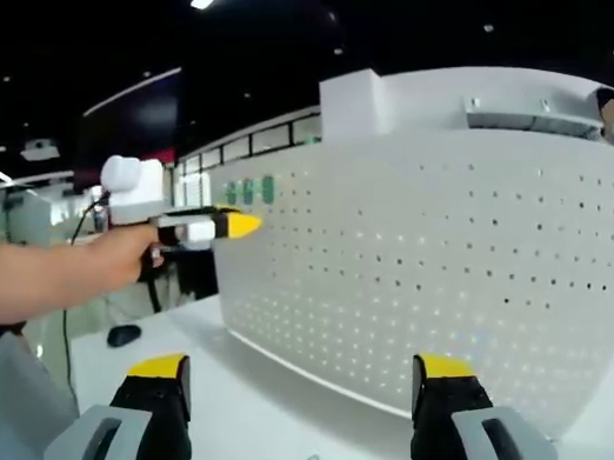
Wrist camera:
For this image, determine the depth of the spot at 387,395. No need to be exact.
Its depth is about 0.3 metres.

For this image, determine the depth of the spot at 492,111. No need to be exact.
Its depth is about 1.4 metres.

For this image, determine the depth of the spot at 378,113. No need to be exact.
Its depth is about 2.5 metres.

For this image, determine the depth of the spot at 335,282. No need to be exact.
Its depth is about 0.3 metres.

